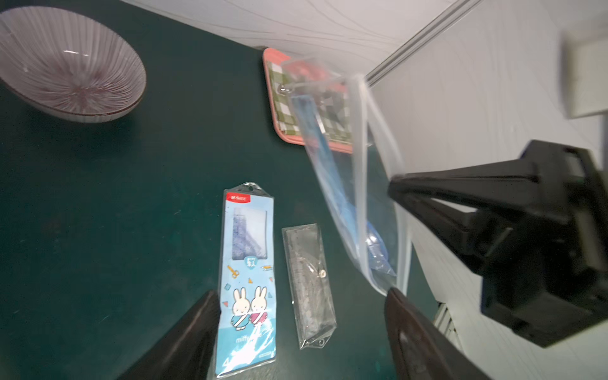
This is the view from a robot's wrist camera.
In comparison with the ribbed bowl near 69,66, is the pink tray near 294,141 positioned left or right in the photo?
right
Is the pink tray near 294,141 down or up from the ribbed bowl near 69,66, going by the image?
down
